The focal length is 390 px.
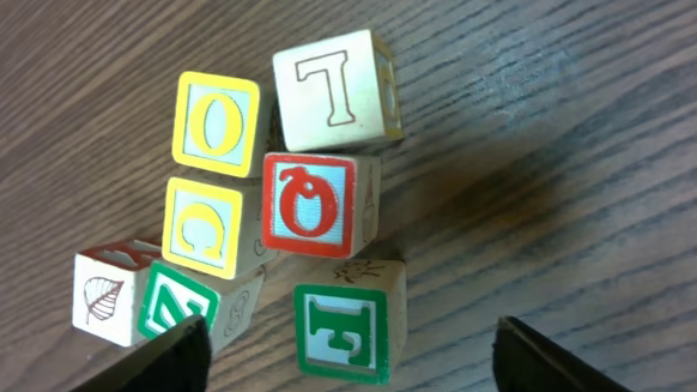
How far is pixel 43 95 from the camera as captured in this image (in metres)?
0.185

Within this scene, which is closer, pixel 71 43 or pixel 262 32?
pixel 262 32

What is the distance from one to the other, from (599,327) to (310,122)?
110mm

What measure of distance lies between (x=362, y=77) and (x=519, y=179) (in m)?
0.060

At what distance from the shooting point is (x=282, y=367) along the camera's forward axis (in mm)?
160

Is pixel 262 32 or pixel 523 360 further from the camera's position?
pixel 262 32

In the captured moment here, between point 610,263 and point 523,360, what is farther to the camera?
point 610,263

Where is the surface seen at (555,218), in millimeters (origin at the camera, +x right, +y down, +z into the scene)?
(65, 7, 122)

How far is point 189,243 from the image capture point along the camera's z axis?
13.0 centimetres

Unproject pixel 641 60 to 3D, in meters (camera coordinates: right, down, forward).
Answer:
(0.084, -0.039, 0.110)

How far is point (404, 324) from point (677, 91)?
4.24 inches

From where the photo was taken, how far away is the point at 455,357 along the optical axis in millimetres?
137

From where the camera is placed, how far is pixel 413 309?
139mm

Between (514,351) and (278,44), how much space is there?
0.125m

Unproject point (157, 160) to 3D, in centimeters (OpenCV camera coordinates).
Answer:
(-8.3, -1.6, 16.8)

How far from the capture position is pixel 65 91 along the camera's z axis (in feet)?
0.593

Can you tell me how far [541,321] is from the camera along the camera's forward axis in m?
0.126

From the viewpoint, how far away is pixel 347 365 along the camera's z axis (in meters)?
0.117

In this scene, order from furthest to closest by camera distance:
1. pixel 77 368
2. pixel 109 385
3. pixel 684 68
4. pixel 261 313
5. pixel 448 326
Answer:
pixel 77 368 > pixel 261 313 > pixel 448 326 > pixel 684 68 > pixel 109 385

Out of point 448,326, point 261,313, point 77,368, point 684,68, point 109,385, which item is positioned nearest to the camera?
point 109,385

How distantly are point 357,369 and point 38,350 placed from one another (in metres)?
0.194

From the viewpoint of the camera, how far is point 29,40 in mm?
184

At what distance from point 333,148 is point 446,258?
55mm
